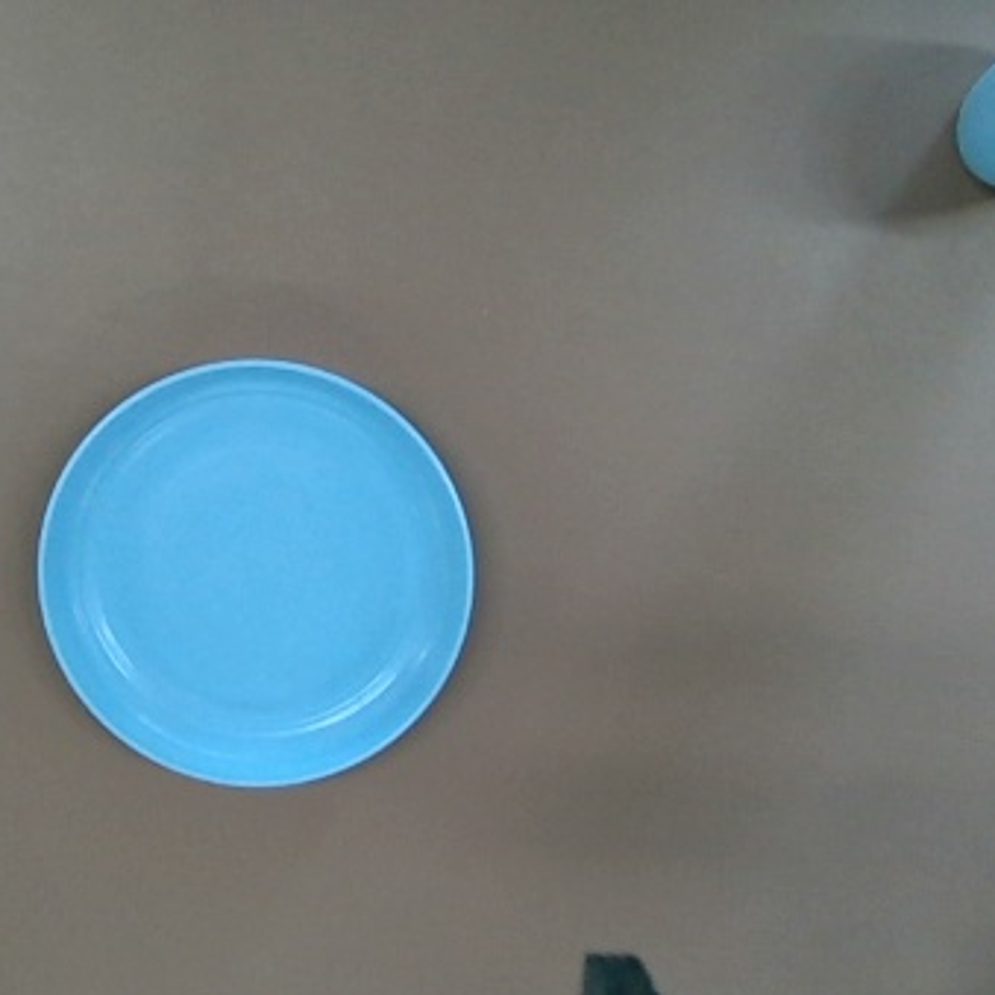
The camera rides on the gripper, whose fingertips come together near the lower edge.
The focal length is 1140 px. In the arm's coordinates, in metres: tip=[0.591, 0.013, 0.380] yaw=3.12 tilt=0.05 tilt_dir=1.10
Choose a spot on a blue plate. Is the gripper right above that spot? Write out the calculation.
Blue plate: pixel (256, 565)
Spot straight below the gripper: (318, 569)
Error right in the image: about -0.028 m
Error up in the image: about 0.002 m
Image right, in the arm's axes = (cos(yaw), sin(yaw)) = (cos(3.12), sin(3.12)) = (-1.000, 0.022)
Image up, in the arm's axes = (-sin(yaw), cos(yaw)) = (-0.022, -1.000)
Move = error right * image right + error up * image up = -0.028 * (-1.000, 0.022) + 0.002 * (-0.022, -1.000) = (0.028, -0.003) m
New position = tip + move = (0.591, 0.013) + (0.028, -0.003) = (0.619, 0.010) m
Distance to move = sqrt(0.028^2 + (-0.003)^2) = 0.028 m
Lined up (within 0.02 m)? 0.028 >= 0.02, so no
